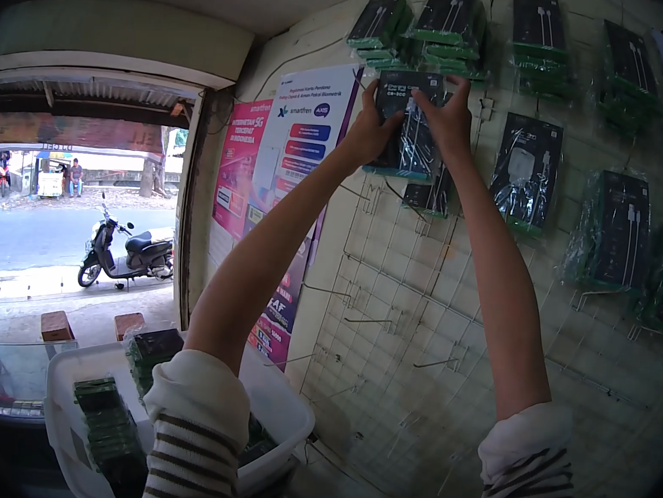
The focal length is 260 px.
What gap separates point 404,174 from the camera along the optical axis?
31.8 cm

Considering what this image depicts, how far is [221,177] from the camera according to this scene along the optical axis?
4.002 feet

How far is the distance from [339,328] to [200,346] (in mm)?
555

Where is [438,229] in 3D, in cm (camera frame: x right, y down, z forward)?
(21.9, -3.8, 50.7)

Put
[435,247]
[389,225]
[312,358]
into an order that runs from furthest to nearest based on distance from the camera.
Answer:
1. [312,358]
2. [389,225]
3. [435,247]

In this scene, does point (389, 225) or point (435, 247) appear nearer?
point (435, 247)

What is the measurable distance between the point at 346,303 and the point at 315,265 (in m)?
0.151

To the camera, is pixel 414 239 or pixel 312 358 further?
pixel 312 358

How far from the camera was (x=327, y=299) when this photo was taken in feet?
2.408

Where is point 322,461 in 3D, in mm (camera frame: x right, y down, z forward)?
(-41, 915, 852)

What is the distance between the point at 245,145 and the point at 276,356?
2.927 feet

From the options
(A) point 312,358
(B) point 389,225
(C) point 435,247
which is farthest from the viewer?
(A) point 312,358

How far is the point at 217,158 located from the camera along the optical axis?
1.259 meters

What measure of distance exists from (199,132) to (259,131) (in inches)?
17.60

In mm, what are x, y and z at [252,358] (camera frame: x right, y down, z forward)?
(-270, 374, 814)

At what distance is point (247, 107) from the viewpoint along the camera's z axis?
1019 millimetres

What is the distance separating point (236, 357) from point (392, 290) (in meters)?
0.445

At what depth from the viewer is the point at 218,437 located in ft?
0.449

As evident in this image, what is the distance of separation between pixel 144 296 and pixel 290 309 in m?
3.050

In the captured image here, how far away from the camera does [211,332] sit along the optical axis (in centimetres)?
19.2

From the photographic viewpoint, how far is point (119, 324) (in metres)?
1.573

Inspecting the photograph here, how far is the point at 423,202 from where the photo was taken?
46.7 cm
